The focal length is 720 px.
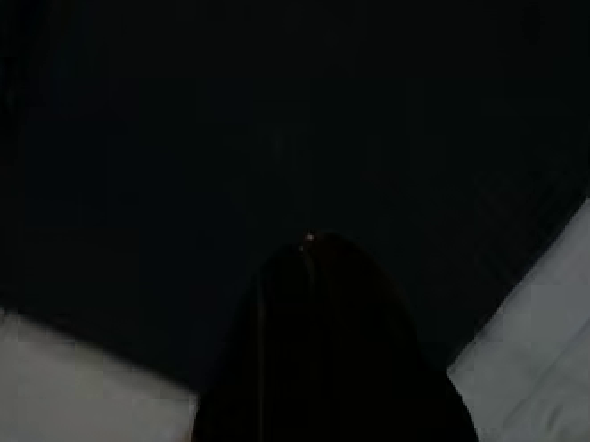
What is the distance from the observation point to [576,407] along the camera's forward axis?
842 millimetres

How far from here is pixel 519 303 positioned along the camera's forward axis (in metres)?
0.756

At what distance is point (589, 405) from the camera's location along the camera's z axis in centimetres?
84.6

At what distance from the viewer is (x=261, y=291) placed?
0.093 meters
